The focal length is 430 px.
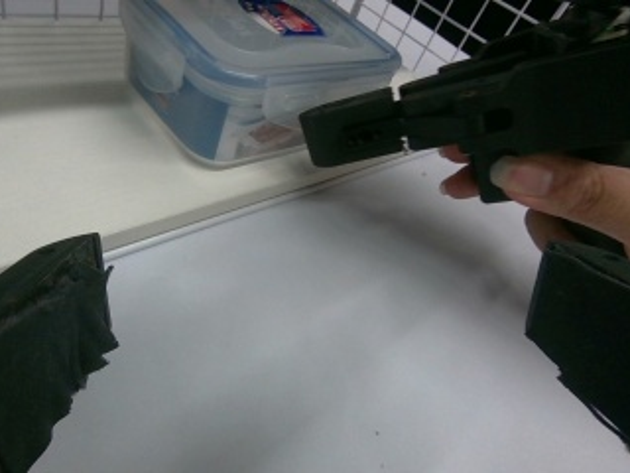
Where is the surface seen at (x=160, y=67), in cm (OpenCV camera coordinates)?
(-6.4, -6.9, 17.1)

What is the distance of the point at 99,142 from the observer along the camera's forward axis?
0.175m

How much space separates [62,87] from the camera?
0.621ft

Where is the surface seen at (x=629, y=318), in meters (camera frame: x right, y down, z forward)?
(0.050, 0.013, 0.073)

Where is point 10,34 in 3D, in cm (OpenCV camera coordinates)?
(-15.3, -10.2, 20.1)

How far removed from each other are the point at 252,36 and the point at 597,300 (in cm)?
15.9

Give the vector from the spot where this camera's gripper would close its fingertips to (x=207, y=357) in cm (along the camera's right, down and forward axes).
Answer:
(-3.7, 3.5, 3.3)

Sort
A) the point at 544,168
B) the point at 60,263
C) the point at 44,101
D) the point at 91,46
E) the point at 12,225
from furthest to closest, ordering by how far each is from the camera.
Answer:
the point at 91,46 > the point at 44,101 > the point at 544,168 > the point at 12,225 > the point at 60,263

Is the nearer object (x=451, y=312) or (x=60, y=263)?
(x=60, y=263)

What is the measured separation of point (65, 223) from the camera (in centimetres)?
14.4

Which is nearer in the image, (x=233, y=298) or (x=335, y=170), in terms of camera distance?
(x=233, y=298)

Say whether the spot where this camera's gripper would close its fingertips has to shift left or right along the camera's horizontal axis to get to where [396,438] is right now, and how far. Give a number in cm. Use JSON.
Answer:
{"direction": "right", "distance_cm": 2.9}

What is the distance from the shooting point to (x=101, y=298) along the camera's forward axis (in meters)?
0.076

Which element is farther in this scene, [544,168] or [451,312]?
[451,312]

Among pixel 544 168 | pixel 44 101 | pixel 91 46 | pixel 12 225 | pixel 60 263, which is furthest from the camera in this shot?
pixel 91 46

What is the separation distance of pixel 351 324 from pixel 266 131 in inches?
3.74

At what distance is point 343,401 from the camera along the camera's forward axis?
0.157 m

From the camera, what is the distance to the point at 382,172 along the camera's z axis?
273 millimetres

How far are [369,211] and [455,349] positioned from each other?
0.084 metres

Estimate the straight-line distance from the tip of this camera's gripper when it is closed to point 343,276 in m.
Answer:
0.086

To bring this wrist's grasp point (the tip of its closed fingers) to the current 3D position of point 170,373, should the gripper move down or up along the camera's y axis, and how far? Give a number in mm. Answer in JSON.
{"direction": "down", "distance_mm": 38}

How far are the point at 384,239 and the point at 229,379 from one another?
4.58 inches

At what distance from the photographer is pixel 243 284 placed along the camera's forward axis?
0.174 m

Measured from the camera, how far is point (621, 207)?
15.7 cm

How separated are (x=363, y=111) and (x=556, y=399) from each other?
0.152m

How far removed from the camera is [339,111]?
0.177 metres

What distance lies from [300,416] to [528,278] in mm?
169
